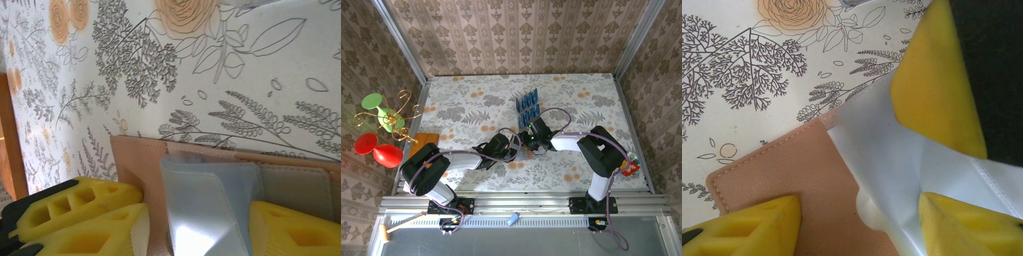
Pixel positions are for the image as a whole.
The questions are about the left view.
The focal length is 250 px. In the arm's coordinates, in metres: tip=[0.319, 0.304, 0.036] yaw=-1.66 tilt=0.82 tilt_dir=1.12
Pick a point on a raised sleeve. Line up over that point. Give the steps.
Raised sleeve: pixel (207, 216)
Going straight down, the gripper lands at: (226, 198)
Error right in the picture ≈ -0.012 m
Error up in the picture ≈ -0.013 m
Picture right, in the arm's axes = (cos(yaw), sin(yaw)) = (cos(-1.66), sin(-1.66)) = (-0.089, -0.996)
Picture up, in the arm's axes = (-sin(yaw), cos(yaw)) = (0.996, -0.089)
Move = error right × picture right + error up × picture up = -0.012 × (-0.089, -0.996) + (-0.013) × (0.996, -0.089) = (-0.012, 0.013) m
Target = tip + move = (0.319, 0.304) + (-0.012, 0.013) = (0.307, 0.317) m
Length of the move = √((-0.012)² + 0.013²) = 0.018 m
Lined up before moving (within 0.02 m)? 0.018 < 0.02, so yes
